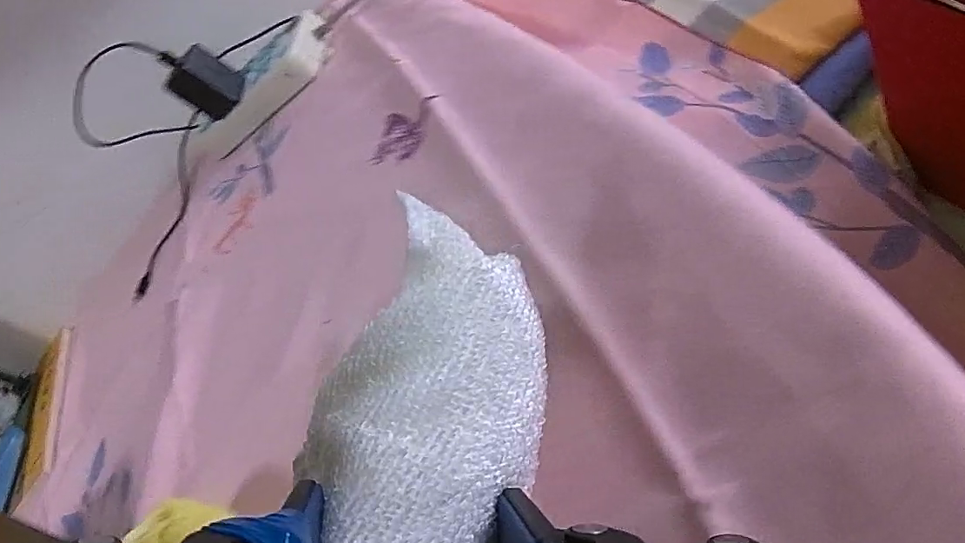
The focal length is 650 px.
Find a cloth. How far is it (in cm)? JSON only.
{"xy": [443, 384], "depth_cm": 13.9}
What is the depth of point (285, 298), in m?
0.374
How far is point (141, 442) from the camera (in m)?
0.438
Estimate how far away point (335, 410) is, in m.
0.144
